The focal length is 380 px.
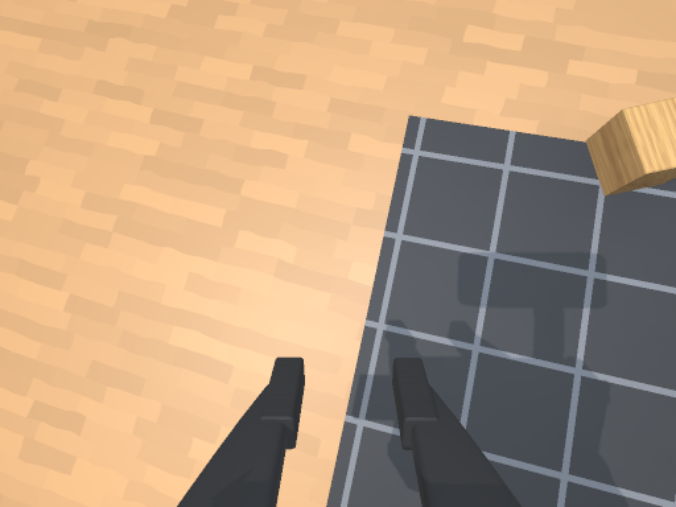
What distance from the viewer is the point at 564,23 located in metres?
0.26

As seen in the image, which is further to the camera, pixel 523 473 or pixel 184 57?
pixel 184 57

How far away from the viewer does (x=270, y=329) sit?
9.63 inches

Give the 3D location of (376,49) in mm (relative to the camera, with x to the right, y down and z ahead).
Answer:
(27, -144, 269)

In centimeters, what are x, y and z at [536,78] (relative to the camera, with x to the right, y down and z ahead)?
(13.2, -11.6, 25.3)

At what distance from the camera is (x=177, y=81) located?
0.28 meters

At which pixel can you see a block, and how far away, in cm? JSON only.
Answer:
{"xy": [635, 148], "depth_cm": 20.1}

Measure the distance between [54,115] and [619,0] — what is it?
41.0cm

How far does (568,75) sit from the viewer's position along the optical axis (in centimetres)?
25.1

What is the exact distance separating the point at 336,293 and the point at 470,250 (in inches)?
3.50

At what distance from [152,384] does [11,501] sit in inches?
4.54

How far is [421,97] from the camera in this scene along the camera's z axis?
0.26m

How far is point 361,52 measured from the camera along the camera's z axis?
27.0 centimetres

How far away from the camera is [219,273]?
10.01 inches

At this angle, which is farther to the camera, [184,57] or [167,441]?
[184,57]

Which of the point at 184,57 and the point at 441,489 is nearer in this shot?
the point at 441,489

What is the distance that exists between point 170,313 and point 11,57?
25.0cm

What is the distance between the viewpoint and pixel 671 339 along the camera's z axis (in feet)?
0.72
